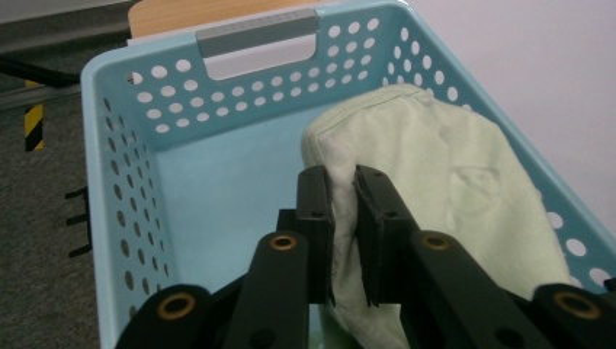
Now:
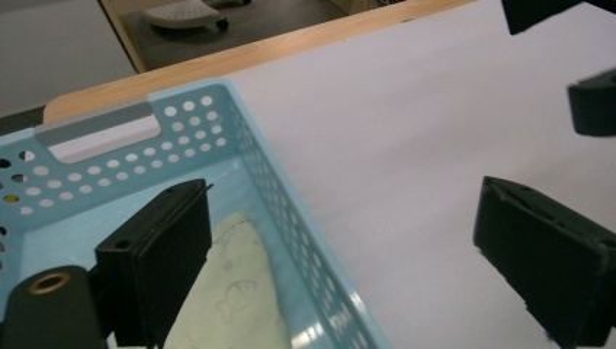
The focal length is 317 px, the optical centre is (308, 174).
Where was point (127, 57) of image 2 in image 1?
out of view
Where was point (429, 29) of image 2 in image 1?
out of view
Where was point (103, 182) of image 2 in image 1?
[240, 106]
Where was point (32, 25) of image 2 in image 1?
out of view
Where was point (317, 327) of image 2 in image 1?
hidden
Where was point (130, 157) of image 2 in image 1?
[275, 81]
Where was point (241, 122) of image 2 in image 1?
[421, 55]
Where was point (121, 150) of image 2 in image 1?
[270, 71]
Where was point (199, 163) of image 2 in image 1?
[333, 97]
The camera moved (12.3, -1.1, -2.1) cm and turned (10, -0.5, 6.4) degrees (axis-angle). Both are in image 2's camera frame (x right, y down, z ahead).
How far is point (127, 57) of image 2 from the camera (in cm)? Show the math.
In image 1: out of view, so can't triangulate
Estimated depth ~ 124.4 cm
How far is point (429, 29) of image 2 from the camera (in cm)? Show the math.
In image 1: out of view, so can't triangulate
Estimated depth ~ 46.2 cm
